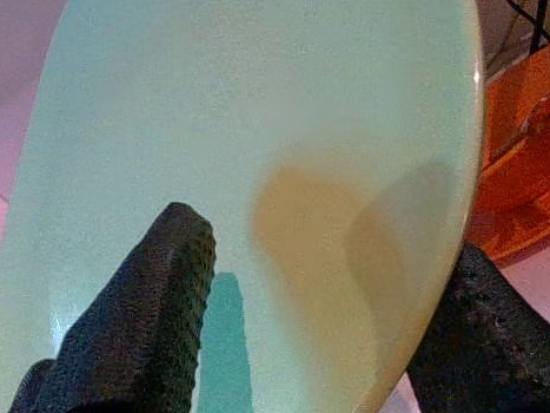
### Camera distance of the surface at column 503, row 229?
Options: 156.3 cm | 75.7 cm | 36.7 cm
36.7 cm

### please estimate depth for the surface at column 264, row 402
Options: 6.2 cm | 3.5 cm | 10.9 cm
10.9 cm

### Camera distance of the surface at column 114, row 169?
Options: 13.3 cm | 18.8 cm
18.8 cm

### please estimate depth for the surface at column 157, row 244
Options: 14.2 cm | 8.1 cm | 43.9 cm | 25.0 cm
8.1 cm

